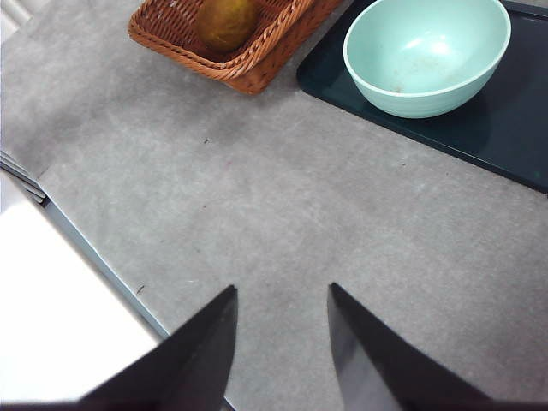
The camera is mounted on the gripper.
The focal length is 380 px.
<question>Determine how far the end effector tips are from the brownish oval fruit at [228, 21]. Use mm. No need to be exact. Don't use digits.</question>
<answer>Three hundred fifty-six millimetres</answer>
